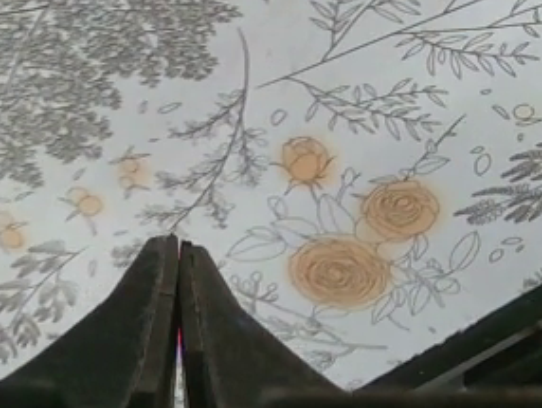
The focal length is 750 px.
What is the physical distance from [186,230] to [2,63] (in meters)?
0.10

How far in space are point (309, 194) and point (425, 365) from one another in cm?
10.4

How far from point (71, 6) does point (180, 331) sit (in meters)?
0.17

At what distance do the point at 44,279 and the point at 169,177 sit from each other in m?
0.09

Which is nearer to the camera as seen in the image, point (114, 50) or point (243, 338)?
point (243, 338)

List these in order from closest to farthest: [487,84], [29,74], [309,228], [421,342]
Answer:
[487,84] → [29,74] → [309,228] → [421,342]

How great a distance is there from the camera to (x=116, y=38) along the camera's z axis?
248 mm

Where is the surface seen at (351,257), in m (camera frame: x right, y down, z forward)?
(0.031, 0.020, 0.297)

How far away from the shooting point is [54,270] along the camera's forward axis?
1.082 feet

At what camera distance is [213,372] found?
3.24 inches

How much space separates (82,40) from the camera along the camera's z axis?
0.821 ft

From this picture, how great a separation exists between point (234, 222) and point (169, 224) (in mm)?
27

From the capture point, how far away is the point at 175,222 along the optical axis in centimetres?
29.9

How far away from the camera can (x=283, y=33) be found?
238 millimetres

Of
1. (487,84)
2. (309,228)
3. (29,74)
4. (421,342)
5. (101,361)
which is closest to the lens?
(101,361)

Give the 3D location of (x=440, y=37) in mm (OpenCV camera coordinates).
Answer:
(51, -51, 232)

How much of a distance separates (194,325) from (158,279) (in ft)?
0.07

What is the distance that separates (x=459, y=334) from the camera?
12.47 inches

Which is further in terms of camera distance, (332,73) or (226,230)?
(226,230)

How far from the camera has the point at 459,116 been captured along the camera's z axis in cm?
25.0

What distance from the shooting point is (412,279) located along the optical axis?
0.30 meters

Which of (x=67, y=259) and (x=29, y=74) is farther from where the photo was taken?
(x=67, y=259)

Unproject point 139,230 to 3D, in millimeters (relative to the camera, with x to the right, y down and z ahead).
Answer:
(-55, 11, 305)
